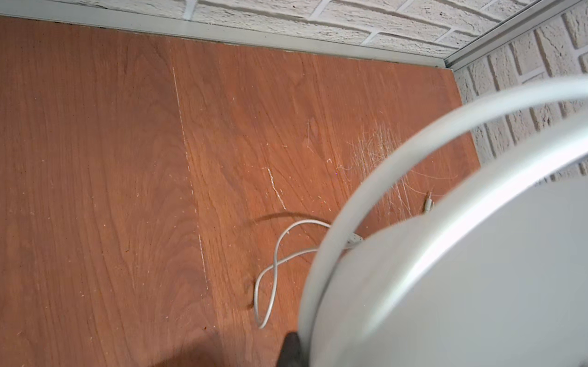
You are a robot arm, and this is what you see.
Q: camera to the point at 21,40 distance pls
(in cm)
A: 29.3
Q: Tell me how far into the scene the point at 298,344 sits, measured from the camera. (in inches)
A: 3.5
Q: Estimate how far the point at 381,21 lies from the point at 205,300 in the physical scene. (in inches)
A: 18.3
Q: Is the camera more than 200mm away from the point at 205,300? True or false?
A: true
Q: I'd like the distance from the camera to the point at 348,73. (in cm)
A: 49.8
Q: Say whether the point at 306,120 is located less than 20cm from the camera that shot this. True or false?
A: false
